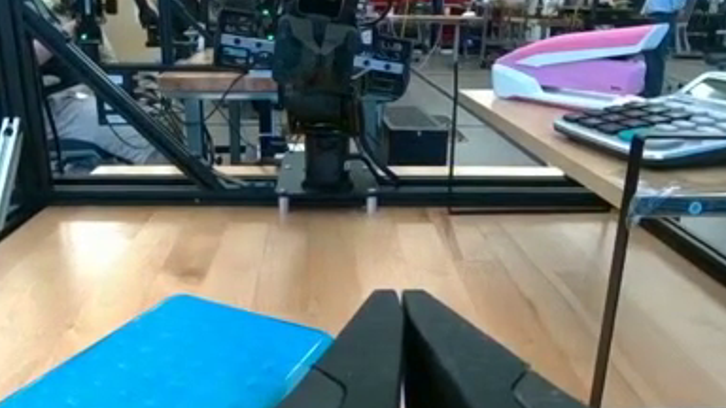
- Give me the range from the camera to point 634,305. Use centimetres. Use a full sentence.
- The estimated depth of point 634,305 from the camera is 54.0 centimetres.
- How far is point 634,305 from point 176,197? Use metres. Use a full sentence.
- Point 634,305 and point 176,197 are 0.519 metres apart.
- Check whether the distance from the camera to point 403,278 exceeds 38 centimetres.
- yes
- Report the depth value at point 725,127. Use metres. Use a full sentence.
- From where the picture was taken, point 725,127 is about 0.407 metres away.
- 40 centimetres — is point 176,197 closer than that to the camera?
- no
